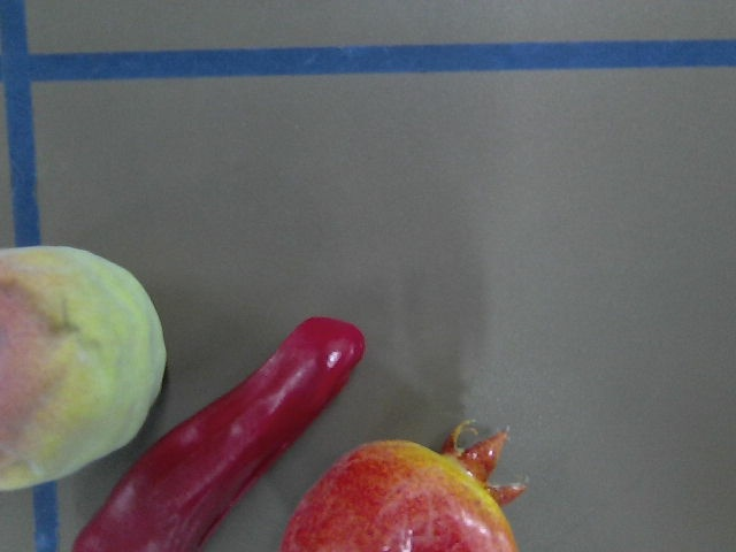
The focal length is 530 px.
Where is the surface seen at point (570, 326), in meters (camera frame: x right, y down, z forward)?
(0.079, 0.020, 0.207)

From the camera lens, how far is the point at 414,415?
0.686 ft

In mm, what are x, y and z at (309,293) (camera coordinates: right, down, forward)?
(-22, 8, 205)

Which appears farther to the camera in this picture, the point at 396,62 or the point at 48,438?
the point at 396,62

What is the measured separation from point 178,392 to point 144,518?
0.048m

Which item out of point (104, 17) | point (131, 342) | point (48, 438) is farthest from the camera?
point (104, 17)

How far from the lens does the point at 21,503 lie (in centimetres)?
21.1

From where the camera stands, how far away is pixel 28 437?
0.458 ft

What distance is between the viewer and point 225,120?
19.9 cm

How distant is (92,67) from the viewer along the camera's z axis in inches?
7.73

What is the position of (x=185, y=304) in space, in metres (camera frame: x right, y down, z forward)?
(-0.070, 0.012, 0.205)

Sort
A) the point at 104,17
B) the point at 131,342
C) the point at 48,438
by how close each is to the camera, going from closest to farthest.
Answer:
1. the point at 48,438
2. the point at 131,342
3. the point at 104,17

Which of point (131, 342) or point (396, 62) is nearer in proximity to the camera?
point (131, 342)

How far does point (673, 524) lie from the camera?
0.702 feet

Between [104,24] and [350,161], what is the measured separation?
10.3 centimetres

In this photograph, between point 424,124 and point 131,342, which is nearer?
point 131,342

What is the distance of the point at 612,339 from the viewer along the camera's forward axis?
207 millimetres

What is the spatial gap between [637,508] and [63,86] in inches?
10.90

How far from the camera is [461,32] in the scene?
196 mm

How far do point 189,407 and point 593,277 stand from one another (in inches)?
6.52

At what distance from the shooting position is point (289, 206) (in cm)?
20.2

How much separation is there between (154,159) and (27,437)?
10.6 cm

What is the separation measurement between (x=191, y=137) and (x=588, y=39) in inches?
6.00
